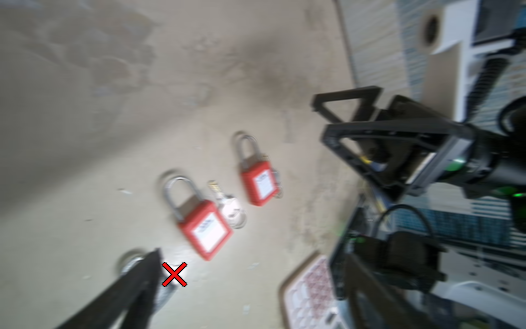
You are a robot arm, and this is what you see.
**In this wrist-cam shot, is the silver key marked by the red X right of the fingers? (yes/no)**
No.

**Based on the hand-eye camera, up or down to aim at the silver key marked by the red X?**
down

